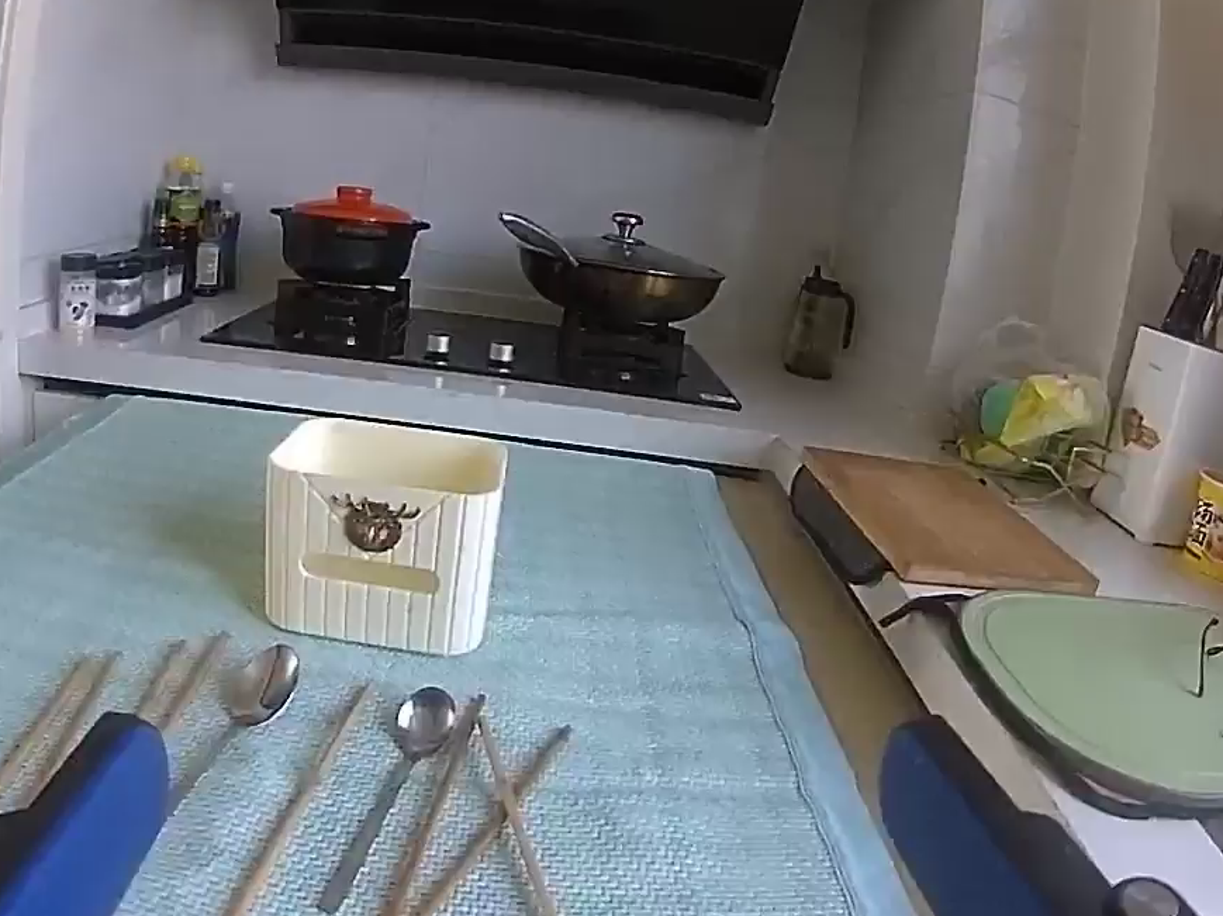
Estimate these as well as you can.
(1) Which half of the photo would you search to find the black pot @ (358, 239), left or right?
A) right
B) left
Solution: B) left
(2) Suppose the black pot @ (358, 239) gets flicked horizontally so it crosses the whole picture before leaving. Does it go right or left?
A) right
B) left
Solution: A) right
